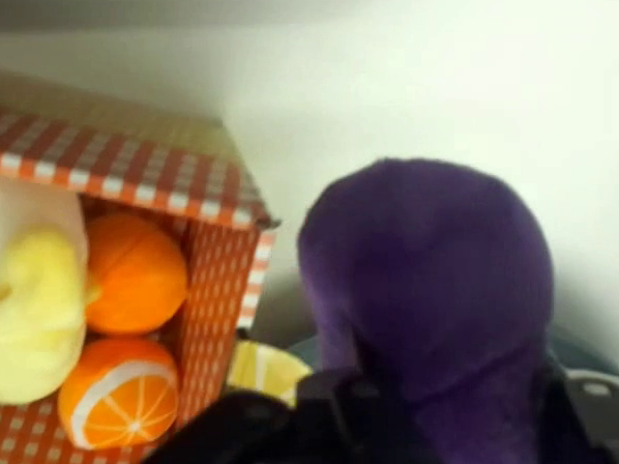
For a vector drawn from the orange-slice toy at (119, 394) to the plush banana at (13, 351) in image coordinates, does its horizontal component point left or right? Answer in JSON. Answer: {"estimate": "left"}
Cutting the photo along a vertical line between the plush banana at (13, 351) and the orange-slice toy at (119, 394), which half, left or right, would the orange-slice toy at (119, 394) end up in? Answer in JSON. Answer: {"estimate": "right"}
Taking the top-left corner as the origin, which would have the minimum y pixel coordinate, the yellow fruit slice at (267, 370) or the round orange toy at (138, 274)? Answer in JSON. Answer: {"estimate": "the round orange toy"}
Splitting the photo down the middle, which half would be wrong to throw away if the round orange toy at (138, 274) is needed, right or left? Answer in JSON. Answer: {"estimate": "left"}
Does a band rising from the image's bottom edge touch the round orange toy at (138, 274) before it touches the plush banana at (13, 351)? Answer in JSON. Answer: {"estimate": "no"}
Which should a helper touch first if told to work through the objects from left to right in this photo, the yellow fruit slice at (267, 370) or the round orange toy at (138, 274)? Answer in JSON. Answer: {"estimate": "the round orange toy"}
